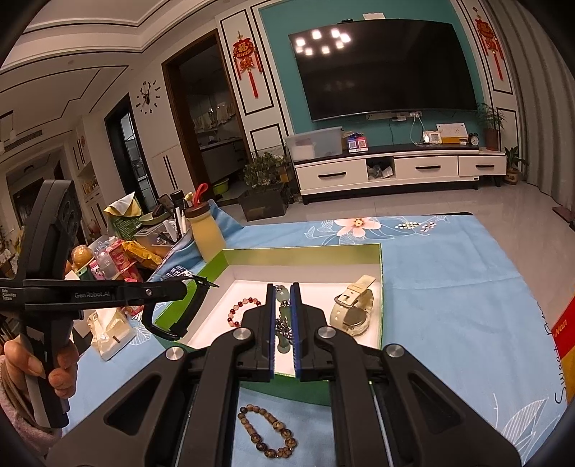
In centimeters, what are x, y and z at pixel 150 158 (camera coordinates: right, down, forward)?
(-191.2, -107.2, 261.3)

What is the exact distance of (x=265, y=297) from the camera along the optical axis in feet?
1.174

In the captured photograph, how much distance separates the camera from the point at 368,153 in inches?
62.71

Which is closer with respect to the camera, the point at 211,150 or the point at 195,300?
the point at 195,300

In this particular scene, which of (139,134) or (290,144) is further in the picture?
(139,134)

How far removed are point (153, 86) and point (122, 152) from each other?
5.043 ft

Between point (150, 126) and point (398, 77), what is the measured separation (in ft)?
9.848

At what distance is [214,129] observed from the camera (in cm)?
378.0

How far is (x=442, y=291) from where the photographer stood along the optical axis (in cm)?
25.5

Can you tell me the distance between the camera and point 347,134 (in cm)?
179.1

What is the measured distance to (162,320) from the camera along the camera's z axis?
256mm

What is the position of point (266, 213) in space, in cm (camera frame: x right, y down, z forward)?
(-15.6, -17.6, 192.5)

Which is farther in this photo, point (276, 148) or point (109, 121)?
point (109, 121)

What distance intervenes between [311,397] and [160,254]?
545mm

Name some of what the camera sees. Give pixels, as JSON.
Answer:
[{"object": "brown bead bracelet", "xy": [268, 431]}, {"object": "green jade bead necklace", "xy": [282, 298]}]

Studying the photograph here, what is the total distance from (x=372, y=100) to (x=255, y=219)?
1517 mm

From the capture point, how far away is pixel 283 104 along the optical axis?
184.9cm

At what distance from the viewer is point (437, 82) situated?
4.112 feet
